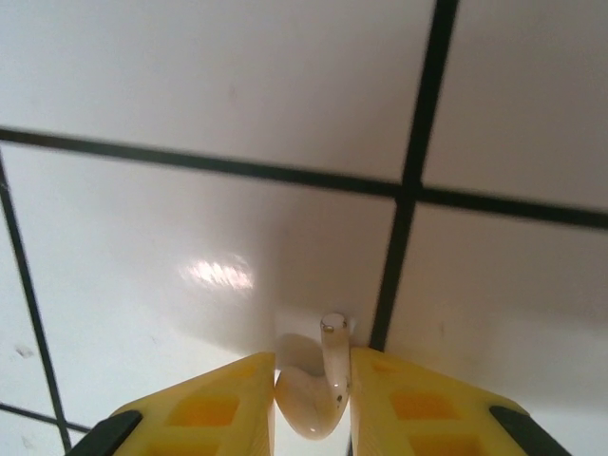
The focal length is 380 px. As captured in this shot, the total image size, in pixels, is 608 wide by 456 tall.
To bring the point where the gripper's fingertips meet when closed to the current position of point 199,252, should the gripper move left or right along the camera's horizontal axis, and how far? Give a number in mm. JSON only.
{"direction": "left", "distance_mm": 27}

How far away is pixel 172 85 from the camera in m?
0.075

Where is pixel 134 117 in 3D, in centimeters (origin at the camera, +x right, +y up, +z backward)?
(-3.6, 2.5, -8.0)

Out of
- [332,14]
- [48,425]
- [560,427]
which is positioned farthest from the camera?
[48,425]

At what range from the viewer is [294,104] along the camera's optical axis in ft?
0.236

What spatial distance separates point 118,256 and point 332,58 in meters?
0.071

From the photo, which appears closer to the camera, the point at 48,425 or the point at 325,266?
the point at 325,266

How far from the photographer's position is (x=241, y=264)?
0.290 ft

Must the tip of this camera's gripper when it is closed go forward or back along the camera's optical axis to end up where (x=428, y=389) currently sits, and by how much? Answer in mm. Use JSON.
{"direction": "back", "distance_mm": 24}

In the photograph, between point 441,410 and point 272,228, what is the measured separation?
49 mm

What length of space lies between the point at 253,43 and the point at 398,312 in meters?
0.063

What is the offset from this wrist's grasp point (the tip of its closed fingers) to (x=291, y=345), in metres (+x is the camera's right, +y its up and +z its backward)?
(-0.005, 0.006, -0.001)

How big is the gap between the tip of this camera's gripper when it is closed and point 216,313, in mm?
28

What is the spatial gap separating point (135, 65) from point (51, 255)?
0.191 feet

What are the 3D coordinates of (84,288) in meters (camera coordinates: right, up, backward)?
(-0.060, -0.015, -0.102)

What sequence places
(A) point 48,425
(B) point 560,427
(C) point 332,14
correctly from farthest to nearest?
(A) point 48,425
(B) point 560,427
(C) point 332,14

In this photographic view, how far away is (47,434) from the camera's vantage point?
0.441 ft

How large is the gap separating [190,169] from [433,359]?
70 mm

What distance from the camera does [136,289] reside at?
0.098 m

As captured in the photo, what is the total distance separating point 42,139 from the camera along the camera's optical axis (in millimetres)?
87

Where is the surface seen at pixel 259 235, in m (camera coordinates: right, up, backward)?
(-0.010, -0.001, -0.084)

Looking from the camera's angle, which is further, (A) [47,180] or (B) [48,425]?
(B) [48,425]

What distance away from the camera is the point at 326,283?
0.280 ft

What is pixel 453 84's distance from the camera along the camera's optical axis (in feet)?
0.212

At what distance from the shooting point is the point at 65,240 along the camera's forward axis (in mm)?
97

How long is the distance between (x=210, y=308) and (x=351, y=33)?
0.229 feet

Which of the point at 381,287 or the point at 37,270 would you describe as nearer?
the point at 381,287
